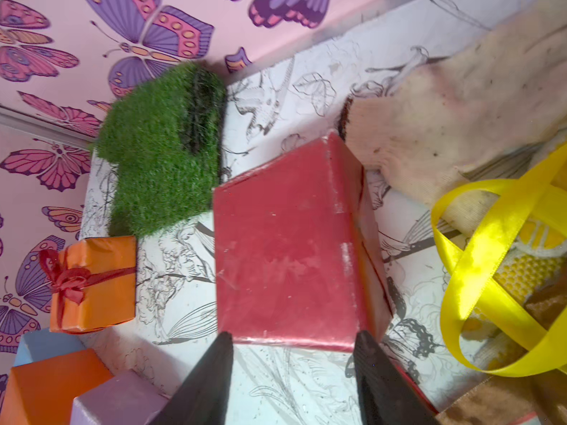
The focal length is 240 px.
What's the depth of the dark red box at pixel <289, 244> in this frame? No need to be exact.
around 18 centimeters
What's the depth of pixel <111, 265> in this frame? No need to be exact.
around 42 centimeters
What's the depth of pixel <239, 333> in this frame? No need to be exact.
around 19 centimeters
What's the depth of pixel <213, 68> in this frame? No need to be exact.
around 39 centimeters
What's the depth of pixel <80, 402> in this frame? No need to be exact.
around 33 centimeters
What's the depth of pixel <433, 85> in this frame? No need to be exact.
around 19 centimeters
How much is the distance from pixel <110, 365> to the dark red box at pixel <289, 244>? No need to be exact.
around 49 centimeters
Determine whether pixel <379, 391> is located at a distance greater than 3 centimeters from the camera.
yes
